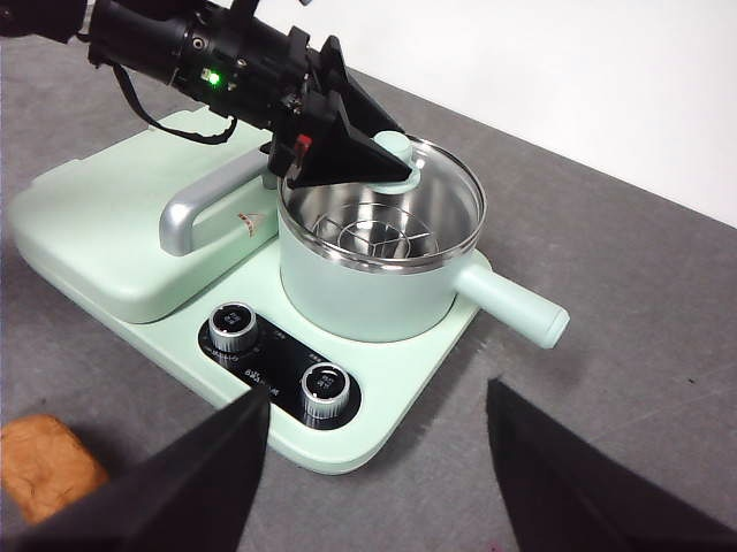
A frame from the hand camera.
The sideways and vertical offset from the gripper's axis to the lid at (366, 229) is 1cm left and 5cm down.
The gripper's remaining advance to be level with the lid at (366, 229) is 33cm.
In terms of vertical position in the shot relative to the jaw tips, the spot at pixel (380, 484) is further down.
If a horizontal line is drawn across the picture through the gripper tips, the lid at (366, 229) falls above it.
